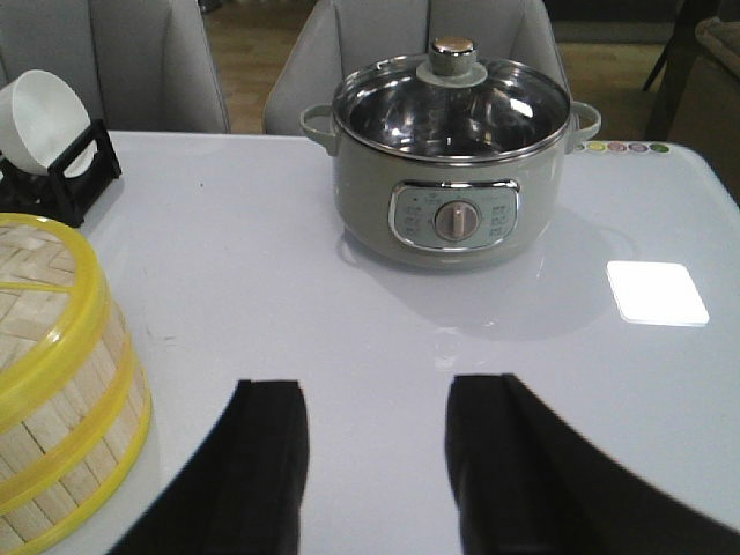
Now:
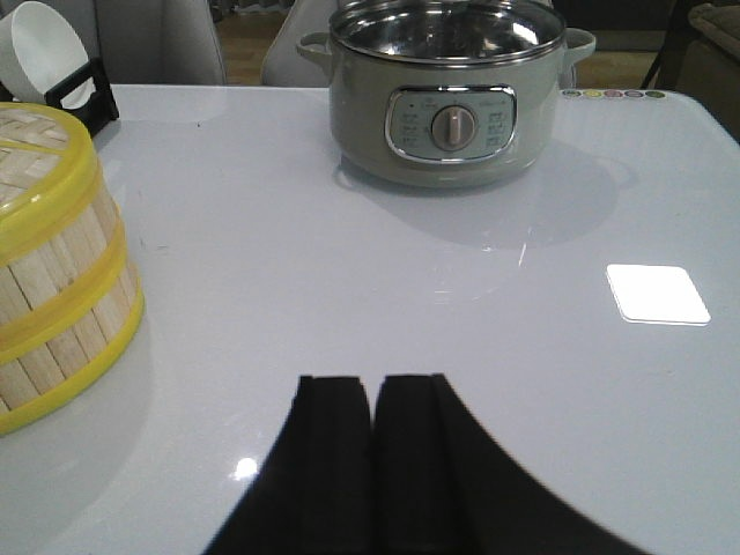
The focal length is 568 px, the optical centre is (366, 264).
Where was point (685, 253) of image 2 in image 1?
[684, 348]
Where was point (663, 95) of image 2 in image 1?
[667, 149]
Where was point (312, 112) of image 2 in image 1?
[315, 168]
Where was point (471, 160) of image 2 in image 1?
[473, 248]
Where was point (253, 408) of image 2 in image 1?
hidden
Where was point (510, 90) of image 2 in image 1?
[513, 184]
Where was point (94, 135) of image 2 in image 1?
[97, 199]
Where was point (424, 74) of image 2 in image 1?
[428, 170]
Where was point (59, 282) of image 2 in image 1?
[70, 421]
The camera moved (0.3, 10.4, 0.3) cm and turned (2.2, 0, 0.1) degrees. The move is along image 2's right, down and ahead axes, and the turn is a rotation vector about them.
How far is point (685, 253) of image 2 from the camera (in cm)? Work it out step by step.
Match in image 1: (684, 348)
Lens distortion: small
Corrected for the turn = (684, 348) rotated by (-2.2, 0, -0.1) degrees = (686, 370)
Shift in y = 370 - 253 = 117 px
Pixels from centre = 370 - 264 = 106 px
Depth = (focal length · move down - pixels from centre · move ahead) / shift = (568 · 10.4 - 106 · 0.3) / 117 = (5907.2 - 31.8) / 117 = 5875.4 / 117 = 50.2 cm
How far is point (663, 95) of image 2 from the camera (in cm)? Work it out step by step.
Match in image 1: (667, 149)
Lens distortion: small
Corrected for the turn = (667, 149) rotated by (-2.2, 0, -0.1) degrees = (665, 171)
Shift in y = 171 - 95 = 76 px
Pixels from centre = 171 - 264 = -93 px
Depth = (focal length · move down - pixels from centre · move ahead) / shift = (568 · 10.4 - (-93) · 0.3) / 76 = (5907.2 - (-27.9)) / 76 = 5935.1 / 76 = 78.1 cm
